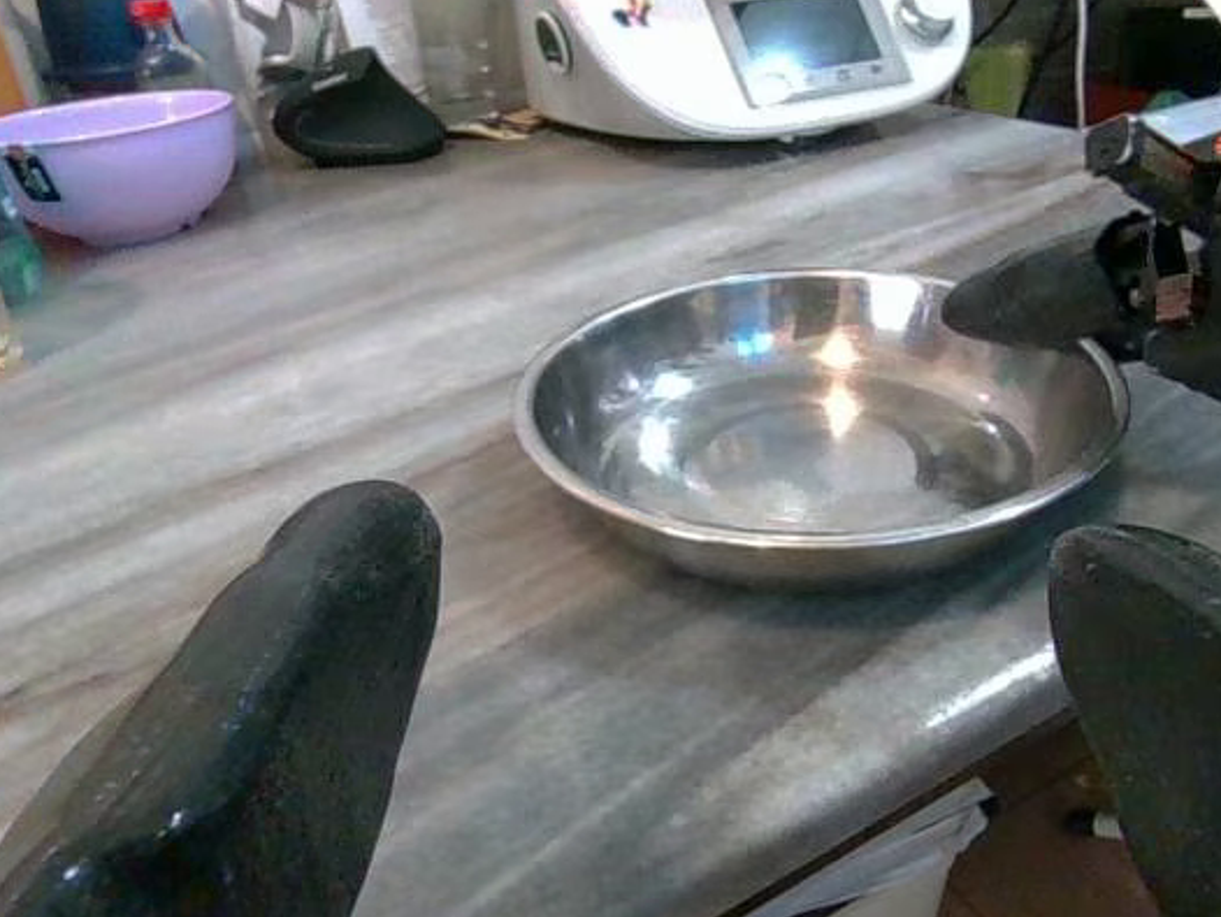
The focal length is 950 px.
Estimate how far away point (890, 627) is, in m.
0.207
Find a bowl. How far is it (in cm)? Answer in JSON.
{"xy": [825, 421], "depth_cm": 27.7}
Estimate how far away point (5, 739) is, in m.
0.195
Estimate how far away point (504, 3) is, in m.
0.633
